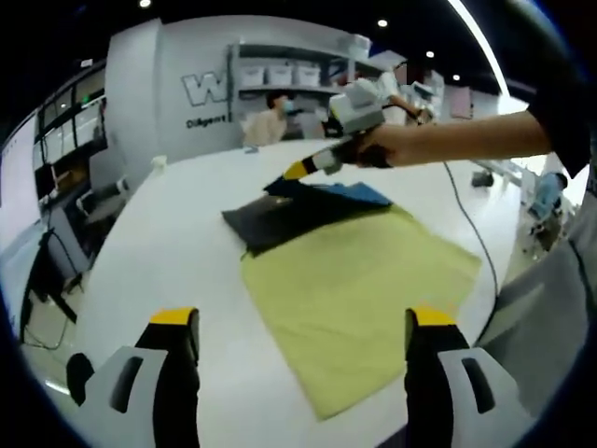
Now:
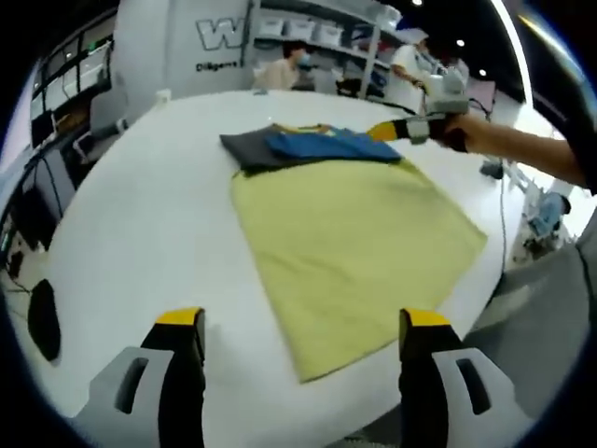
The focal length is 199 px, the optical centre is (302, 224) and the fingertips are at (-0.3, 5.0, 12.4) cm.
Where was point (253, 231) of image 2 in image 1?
[266, 308]
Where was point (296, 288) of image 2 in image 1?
[309, 352]
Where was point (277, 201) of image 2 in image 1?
[284, 278]
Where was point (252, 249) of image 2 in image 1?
[268, 325]
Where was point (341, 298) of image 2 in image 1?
[348, 353]
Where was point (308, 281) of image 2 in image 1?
[318, 344]
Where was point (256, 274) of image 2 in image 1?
[276, 345]
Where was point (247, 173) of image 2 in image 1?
[254, 252]
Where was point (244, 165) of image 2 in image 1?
[250, 245]
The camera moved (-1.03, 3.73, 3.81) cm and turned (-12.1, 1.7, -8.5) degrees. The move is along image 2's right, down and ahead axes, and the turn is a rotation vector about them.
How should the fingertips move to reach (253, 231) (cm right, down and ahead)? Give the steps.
In image 1: (266, 308)
Lens distortion: too large to triangulate
Depth ≈ 19.7 cm
Right of the camera = (x - centre x) · depth / focal length = (253 - 302) · 19.7 / 199 = -4.9 cm
Down from the camera = (y - centre y) · depth / focal length = (231 - 224) · 19.7 / 199 = 0.7 cm
From the fingertips = (right, down, depth) - fingertips = (-4.9, 0.7, 19.7) - (-0.3, 5.0, 12.4) = (-4.6, -4.3, 7.3) cm
If I closed now, would that point be between the fingertips? no
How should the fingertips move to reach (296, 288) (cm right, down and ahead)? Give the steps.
In image 1: (309, 352)
Lens distortion: too large to triangulate
Depth ≈ 16.0 cm
Right of the camera ≈ -0.5 cm
Down from the camera ≈ 5.4 cm
From the fingertips = (right, down, depth) - fingertips = (-0.5, 5.4, 16.0) - (-0.3, 5.0, 12.4) = (-0.2, 0.4, 3.6) cm
If I closed now, would that point be between the fingertips? no
